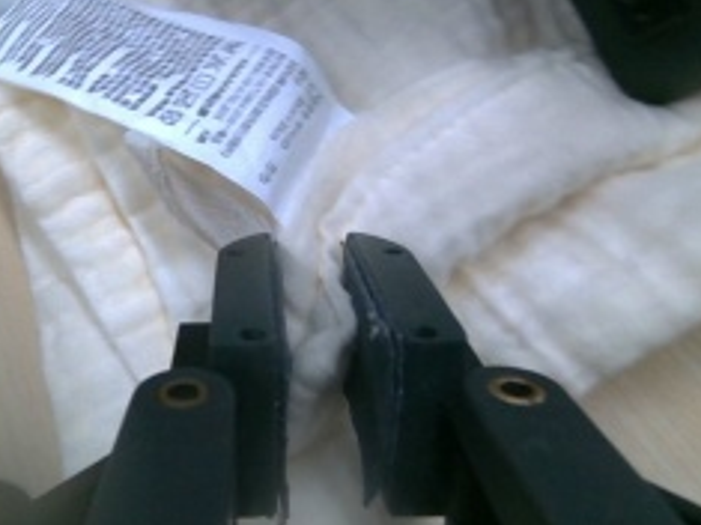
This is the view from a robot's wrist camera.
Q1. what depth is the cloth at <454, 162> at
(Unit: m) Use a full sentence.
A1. The z-distance from the camera to the cloth at <454, 162> is 0.11 m.

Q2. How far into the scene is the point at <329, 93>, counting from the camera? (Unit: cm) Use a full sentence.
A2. Relative to the camera, the point at <329, 93> sits at a depth of 13 cm.

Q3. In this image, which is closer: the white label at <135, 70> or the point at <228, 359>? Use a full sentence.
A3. Depth-wise, of the white label at <135, 70> and the point at <228, 359>, the nearer is the point at <228, 359>.

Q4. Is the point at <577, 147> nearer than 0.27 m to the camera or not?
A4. Yes.

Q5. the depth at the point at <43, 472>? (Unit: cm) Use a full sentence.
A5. From the lens, the point at <43, 472> is about 11 cm away.

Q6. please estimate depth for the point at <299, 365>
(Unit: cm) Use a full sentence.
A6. The point at <299, 365> lies at roughly 9 cm from the camera.

